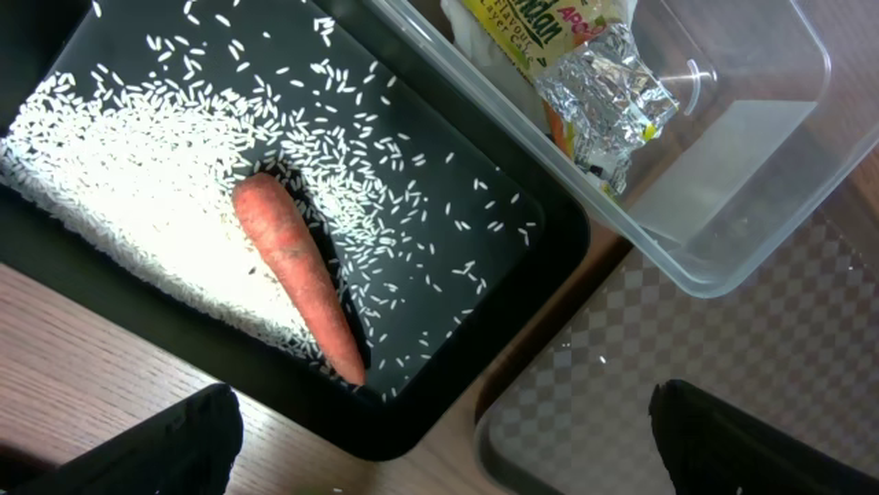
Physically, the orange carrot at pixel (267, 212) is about 13.3 centimetres in length.
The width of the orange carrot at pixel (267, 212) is 2.4 centimetres.
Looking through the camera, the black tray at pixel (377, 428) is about 28.3 centimetres away.
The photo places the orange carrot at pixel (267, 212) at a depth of 21.8 centimetres.
